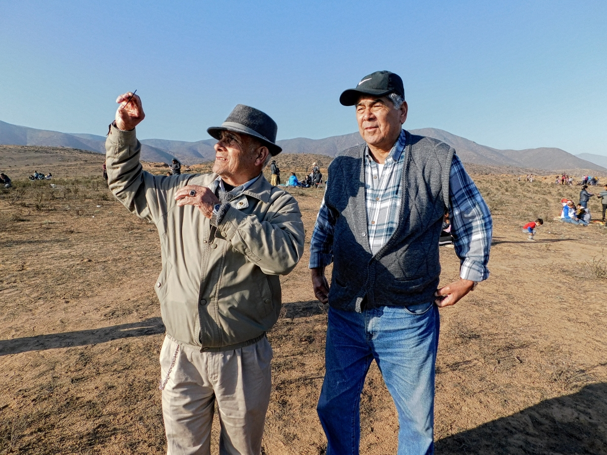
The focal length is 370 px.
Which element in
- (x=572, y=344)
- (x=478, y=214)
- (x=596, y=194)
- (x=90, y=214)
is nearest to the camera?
(x=478, y=214)

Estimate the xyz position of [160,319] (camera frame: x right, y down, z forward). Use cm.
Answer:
(-168, 108, 432)

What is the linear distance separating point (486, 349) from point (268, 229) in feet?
10.9

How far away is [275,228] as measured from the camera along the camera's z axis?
1621 mm

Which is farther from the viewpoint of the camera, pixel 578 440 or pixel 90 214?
pixel 90 214

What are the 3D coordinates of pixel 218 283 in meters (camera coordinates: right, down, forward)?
(-0.38, 0.25, 1.66)

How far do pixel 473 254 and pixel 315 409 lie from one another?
187 centimetres

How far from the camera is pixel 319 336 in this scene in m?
4.01

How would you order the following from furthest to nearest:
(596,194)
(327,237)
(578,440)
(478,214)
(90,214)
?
(596,194) > (90,214) > (578,440) > (327,237) > (478,214)

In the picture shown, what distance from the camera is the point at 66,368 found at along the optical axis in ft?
10.7

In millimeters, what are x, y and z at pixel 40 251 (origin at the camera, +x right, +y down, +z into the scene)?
(-4889, 447, 6863)

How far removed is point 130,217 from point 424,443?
10.9 metres

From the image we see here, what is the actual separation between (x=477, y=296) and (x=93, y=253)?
6.71 meters

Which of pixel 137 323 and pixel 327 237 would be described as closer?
pixel 327 237

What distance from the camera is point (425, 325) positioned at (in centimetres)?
177

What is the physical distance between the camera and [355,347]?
1899mm

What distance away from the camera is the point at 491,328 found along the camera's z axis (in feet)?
14.3

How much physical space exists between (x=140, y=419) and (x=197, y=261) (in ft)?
5.68

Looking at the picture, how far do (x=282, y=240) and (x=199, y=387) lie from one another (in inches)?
32.8

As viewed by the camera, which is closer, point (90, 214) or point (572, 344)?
point (572, 344)

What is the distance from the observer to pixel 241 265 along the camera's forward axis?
1.69 meters

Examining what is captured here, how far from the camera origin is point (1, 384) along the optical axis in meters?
3.02

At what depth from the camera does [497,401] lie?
302 centimetres
